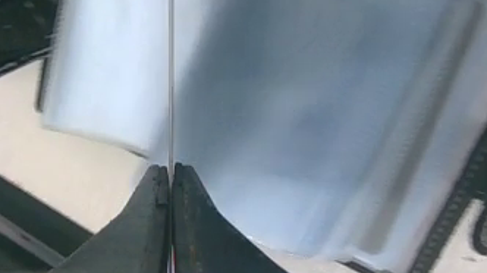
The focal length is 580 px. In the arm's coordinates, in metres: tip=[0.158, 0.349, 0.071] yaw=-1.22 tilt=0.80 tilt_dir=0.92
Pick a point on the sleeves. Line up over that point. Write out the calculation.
Sleeves: pixel (323, 90)
Where the gripper would land: (250, 123)
Offset right in the image ≈ 0.023 m
Offset up in the image ≈ 0.013 m
Image right, in the arm's axes = (cos(yaw), sin(yaw)) = (cos(-1.22), sin(-1.22)) = (0.344, -0.939)
Image up, in the arm's axes = (-sin(yaw), cos(yaw)) = (0.939, 0.344)
Move = offset right × image right + offset up × image up = 0.023 × (0.344, -0.939) + 0.013 × (0.939, 0.344) = (0.020, -0.017) m
Goal = tip + move = (0.158, 0.349) + (0.020, -0.017) = (0.178, 0.332) m
Length of the move = √(0.020² + (-0.017)²) = 0.026 m
Lined up to begin with (within 0.02 m)? 0.026 ≥ 0.02, so no
